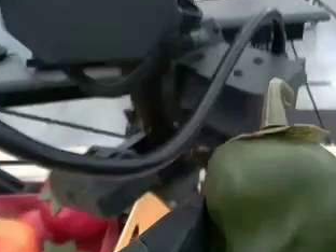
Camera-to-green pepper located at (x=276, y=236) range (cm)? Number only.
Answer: 7.8
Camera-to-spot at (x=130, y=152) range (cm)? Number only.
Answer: 17.9
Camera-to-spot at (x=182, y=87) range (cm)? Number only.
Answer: 19.8
